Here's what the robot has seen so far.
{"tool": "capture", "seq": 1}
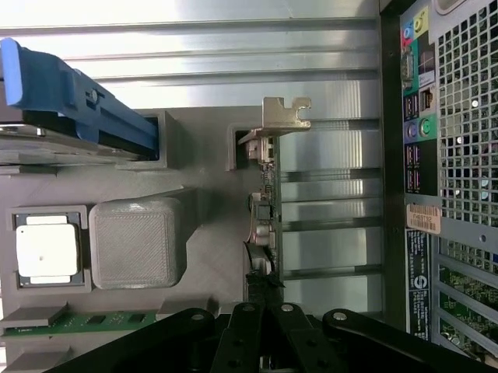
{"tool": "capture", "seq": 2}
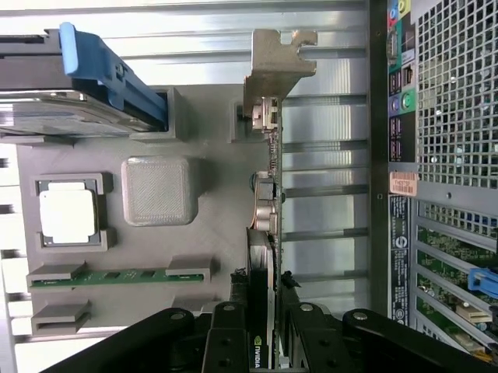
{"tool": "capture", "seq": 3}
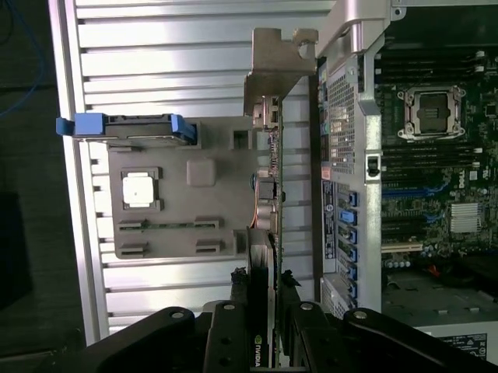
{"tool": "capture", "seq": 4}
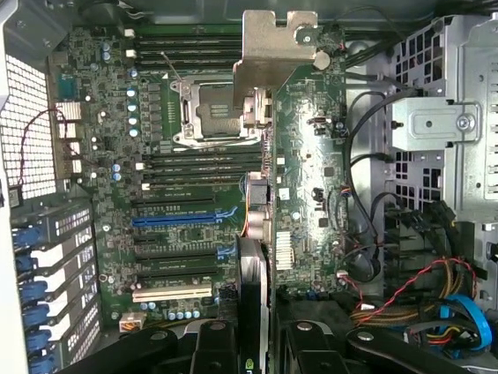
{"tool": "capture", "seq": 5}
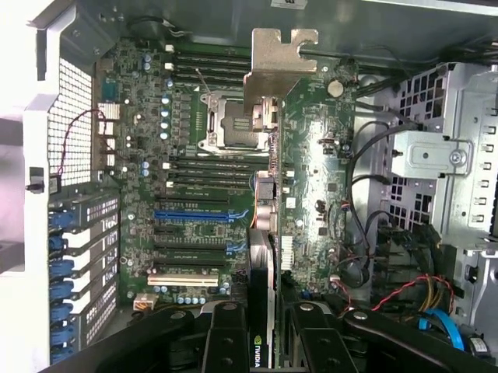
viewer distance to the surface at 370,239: 0.40 m.
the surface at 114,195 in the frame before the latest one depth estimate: 0.37 m.
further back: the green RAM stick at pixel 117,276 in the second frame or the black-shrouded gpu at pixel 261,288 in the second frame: The green RAM stick.
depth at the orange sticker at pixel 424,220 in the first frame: 0.21 m.
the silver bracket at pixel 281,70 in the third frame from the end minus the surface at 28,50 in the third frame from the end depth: -1.11 m.
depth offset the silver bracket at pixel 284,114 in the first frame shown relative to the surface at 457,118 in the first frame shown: -0.06 m.
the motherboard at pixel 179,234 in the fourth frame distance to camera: 0.38 m.
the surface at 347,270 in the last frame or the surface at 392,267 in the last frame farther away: The surface at 347,270 in the last frame.
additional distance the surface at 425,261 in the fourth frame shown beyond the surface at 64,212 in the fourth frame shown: 0.05 m.
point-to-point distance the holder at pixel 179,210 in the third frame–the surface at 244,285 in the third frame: 0.34 m.
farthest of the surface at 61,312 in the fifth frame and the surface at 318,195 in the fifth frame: The surface at 318,195 in the fifth frame.
